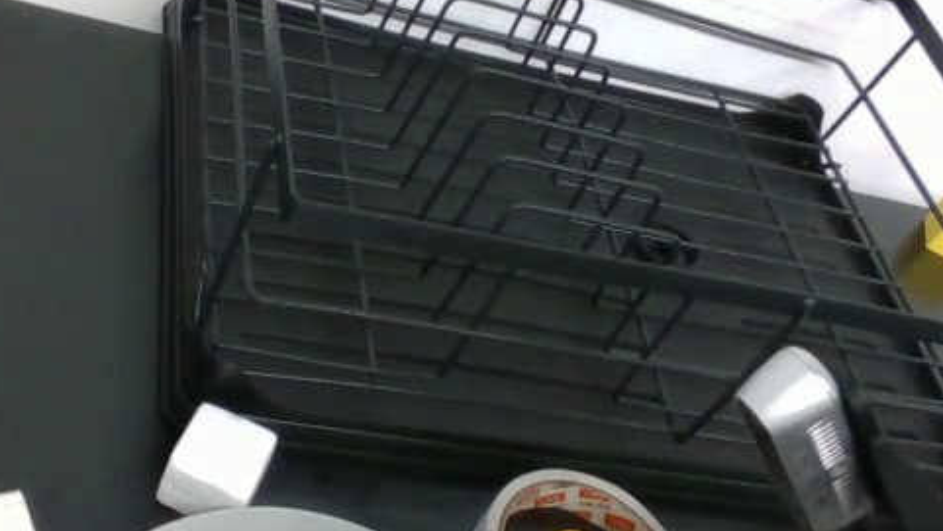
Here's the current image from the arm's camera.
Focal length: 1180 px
Question: Which direction, right or left, would a camera pan that heads toward the white cube @ x=222, y=453?
Answer: left

Question: Which vertical edge of the picture, left or right, is nearest to the white cube @ x=222, y=453?
Answer: left

